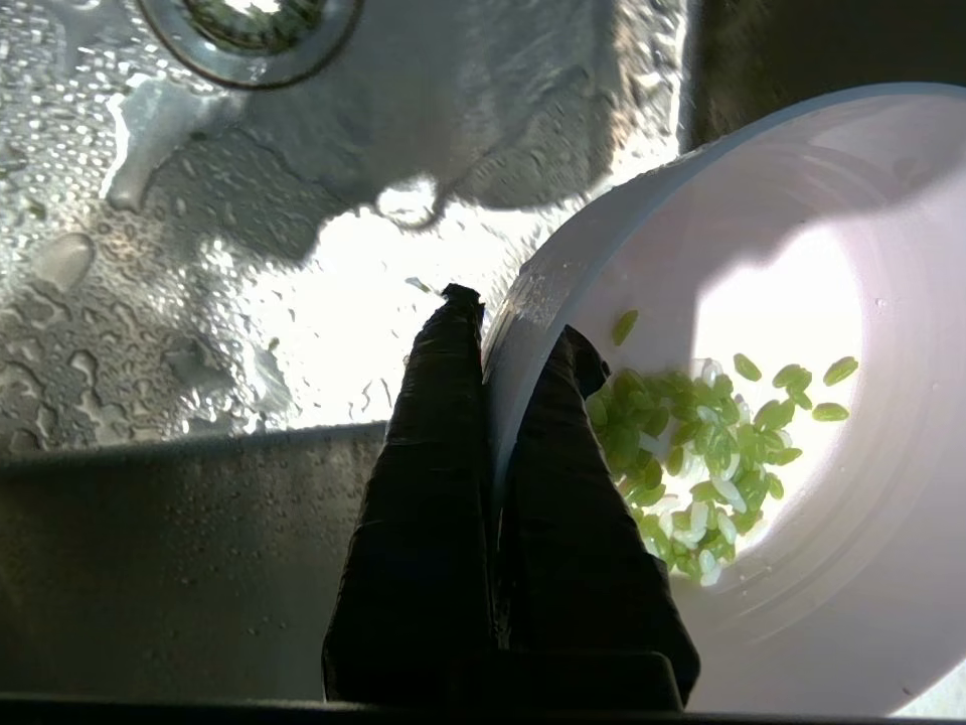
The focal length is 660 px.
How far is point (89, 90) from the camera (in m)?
0.331
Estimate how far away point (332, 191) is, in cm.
36.4
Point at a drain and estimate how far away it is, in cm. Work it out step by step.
Position in the image: (254, 43)
Edge pixels: (165, 43), (341, 43)
Span in pixels = 341 − 165 = 176 px
True span ≈ 8.8 cm
Depth = focal length × true span / span in pixels = 660 × 8.8 / 176 = 33.0 cm
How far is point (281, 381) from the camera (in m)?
0.405
